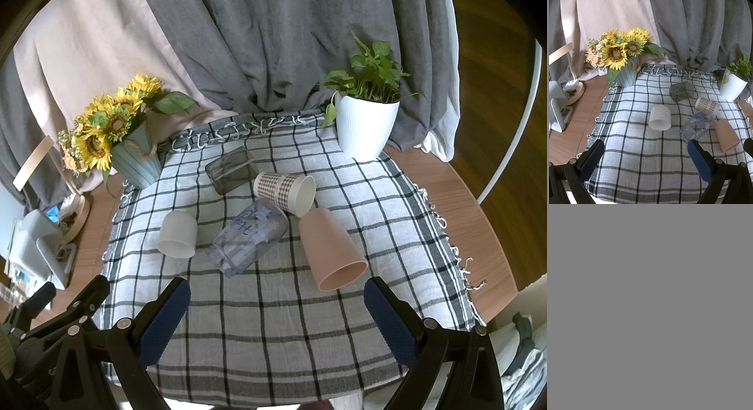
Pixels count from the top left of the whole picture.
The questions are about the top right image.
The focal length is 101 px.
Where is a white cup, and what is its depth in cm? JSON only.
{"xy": [660, 117], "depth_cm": 28.3}
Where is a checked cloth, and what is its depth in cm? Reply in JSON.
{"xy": [640, 156], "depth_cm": 27.5}
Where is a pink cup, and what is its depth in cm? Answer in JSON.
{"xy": [726, 135], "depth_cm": 23.7}
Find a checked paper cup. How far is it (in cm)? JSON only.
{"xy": [706, 105], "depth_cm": 32.1}
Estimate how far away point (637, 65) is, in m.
0.412
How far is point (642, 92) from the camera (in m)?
0.445
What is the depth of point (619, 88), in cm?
47.3
